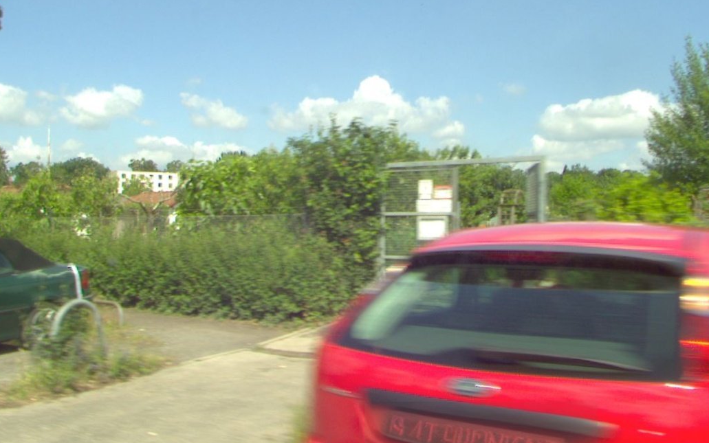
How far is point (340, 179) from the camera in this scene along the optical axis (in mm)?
11302

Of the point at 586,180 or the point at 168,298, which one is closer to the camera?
the point at 168,298

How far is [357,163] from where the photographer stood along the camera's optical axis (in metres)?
12.0

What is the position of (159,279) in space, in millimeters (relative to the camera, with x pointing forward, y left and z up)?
(11251, 3305, -935)

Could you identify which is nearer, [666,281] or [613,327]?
[666,281]

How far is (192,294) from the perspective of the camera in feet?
35.3

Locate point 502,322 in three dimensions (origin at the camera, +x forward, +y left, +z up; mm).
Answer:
(3872, -832, -549)

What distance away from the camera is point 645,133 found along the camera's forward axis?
27301 millimetres

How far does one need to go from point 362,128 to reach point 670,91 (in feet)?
64.2

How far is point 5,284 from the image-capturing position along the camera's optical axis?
751 centimetres

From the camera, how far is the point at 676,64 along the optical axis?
26.8 m

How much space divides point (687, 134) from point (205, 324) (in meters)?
23.6

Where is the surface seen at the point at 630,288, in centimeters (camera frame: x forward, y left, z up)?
(263, -105, -24)

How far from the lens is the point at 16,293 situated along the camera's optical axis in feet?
25.0

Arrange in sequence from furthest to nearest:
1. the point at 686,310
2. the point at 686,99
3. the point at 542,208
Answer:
the point at 686,99
the point at 542,208
the point at 686,310

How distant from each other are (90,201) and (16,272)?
999 cm

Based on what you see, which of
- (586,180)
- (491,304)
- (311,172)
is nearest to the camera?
(491,304)

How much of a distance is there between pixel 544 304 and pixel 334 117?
13160mm

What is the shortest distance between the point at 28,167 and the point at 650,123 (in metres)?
22.0

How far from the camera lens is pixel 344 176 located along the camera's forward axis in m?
11.0

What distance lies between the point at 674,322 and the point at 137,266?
9.91 meters

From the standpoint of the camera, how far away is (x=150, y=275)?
447 inches

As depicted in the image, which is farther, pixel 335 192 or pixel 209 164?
pixel 209 164
